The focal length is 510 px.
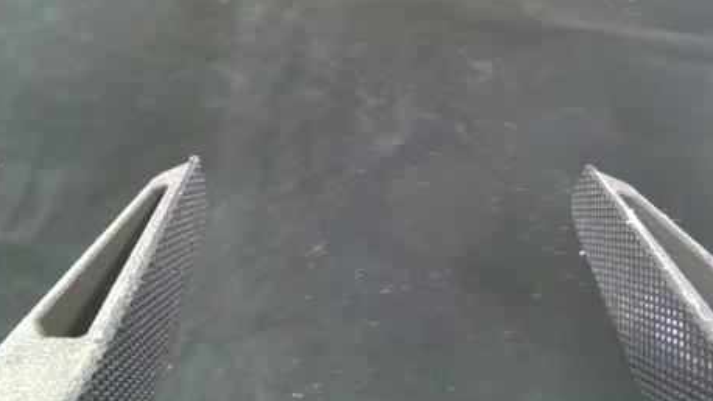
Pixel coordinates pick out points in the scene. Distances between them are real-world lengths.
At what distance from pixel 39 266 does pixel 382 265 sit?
0.194 metres

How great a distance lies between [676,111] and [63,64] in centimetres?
39.8

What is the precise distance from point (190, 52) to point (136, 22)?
4.3 centimetres

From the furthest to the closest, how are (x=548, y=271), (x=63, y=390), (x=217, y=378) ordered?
(x=548, y=271), (x=217, y=378), (x=63, y=390)

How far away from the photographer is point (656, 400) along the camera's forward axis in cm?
9.8

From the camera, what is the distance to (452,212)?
30.5 centimetres

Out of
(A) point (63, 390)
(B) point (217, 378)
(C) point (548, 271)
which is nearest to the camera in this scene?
(A) point (63, 390)

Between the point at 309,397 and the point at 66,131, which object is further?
the point at 66,131

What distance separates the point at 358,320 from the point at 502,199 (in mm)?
113

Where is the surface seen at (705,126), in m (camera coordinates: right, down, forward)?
(0.230, -0.049, 0.333)

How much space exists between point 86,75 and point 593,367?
1.152ft

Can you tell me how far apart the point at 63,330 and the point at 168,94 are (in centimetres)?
25.4

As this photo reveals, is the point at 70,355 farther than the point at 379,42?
No

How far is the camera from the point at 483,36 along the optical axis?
0.342m

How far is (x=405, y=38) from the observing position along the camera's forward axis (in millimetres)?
338

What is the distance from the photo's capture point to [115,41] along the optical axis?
1.060 feet

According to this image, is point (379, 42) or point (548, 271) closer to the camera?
point (548, 271)

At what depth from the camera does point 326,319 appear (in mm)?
283

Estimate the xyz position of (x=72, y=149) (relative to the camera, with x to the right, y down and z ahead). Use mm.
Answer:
(-171, -30, 301)

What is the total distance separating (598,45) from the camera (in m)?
0.347

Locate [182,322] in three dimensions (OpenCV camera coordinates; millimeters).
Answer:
(-96, 67, 277)

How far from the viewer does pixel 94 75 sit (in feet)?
1.035

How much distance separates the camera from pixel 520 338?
0.941 ft
